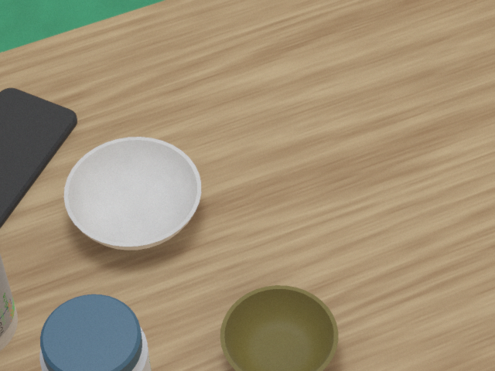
the bowl near 132,192 depth:
1.069 meters
line length the bowl near 132,192 to the point at 480,90:
0.290 meters
the point at 444,273 depth from viewpoint:
1.024 meters
estimated depth of the point at 171,87:
1.137 meters
the point at 291,335 observed depth:
0.990 meters
camera-to-point at 179,100 distance:
1.128 meters
